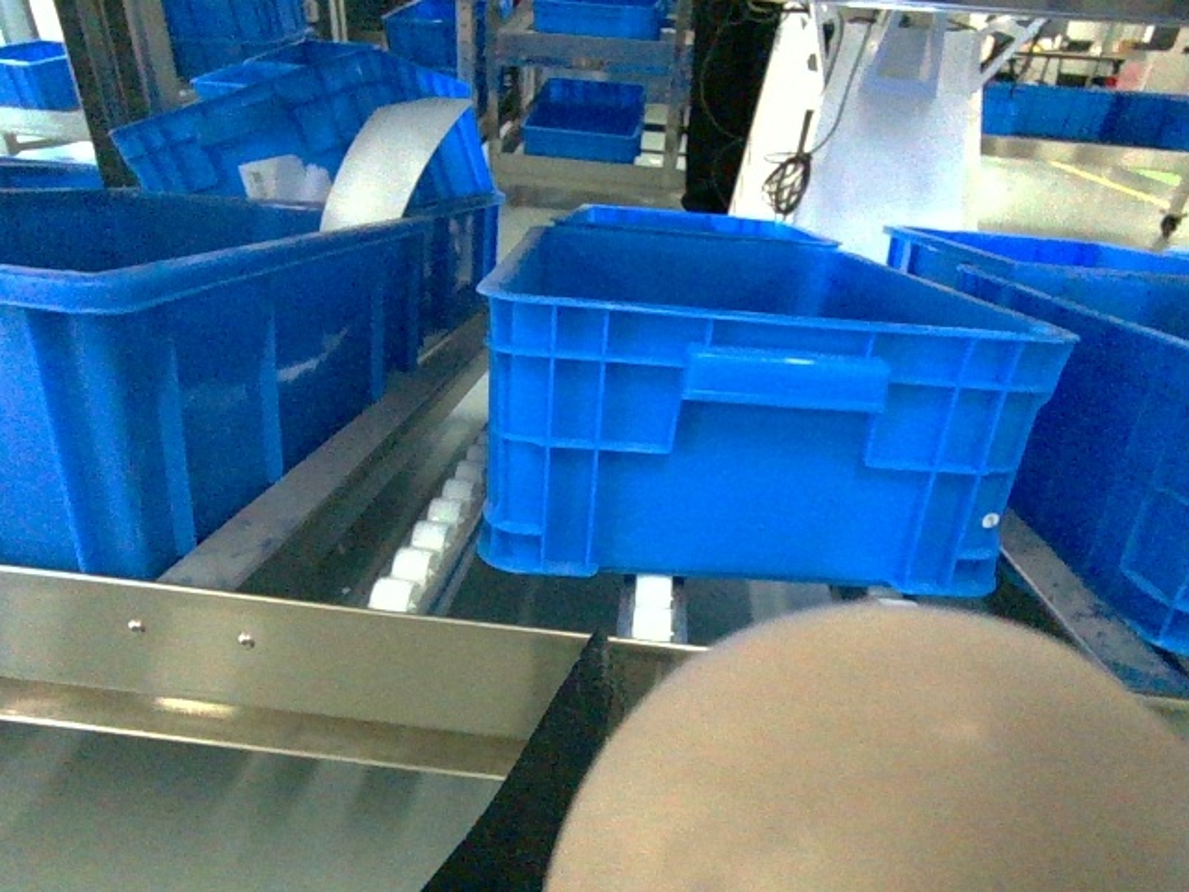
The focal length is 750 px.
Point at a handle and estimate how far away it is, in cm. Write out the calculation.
Pixel: (783, 380)
Edge pixels: (687, 371), (887, 387)
Apparent span = sqrt((887 - 687)^2 + (387 - 371)^2) = 201 px
Actual span ≈ 10.3 cm
Depth = focal length * actual span / apparent span = 750 * 10.3 / 201 = 38.4 cm
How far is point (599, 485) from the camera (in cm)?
41.9
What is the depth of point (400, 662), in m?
0.374
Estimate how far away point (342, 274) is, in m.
0.567
